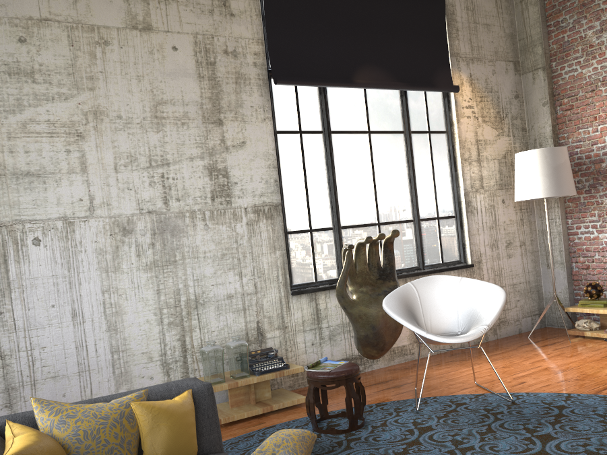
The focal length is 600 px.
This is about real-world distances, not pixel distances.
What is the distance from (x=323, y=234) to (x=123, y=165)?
2172 millimetres

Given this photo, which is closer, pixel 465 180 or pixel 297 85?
pixel 297 85

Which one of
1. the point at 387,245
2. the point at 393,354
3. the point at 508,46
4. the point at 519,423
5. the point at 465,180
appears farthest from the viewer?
the point at 508,46

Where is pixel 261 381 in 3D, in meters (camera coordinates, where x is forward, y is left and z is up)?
(5.09, 0.36, -1.32)

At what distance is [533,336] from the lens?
23.9 ft

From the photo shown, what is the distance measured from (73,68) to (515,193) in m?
4.99

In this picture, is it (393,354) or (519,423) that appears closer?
(519,423)

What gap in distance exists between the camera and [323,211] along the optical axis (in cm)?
636

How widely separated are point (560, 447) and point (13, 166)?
4.51 metres

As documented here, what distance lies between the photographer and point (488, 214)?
742cm

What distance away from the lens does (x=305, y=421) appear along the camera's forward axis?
4.85 metres

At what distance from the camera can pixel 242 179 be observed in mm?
5803

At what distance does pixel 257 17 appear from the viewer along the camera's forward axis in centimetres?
601

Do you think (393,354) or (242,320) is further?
(393,354)

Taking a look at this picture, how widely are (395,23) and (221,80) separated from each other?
7.61 feet

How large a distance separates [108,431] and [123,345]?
2742 mm

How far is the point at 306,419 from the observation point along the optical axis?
488 centimetres

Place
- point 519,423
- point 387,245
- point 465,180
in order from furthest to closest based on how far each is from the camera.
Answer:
point 465,180 > point 387,245 > point 519,423

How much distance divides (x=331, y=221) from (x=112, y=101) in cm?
249

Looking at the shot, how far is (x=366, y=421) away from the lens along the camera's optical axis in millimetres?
4663

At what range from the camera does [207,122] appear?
5.66m

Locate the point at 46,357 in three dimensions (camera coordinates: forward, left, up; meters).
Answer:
(4.83, 2.08, -1.05)

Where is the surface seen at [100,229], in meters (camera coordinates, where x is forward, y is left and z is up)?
(5.12, 1.74, -0.02)
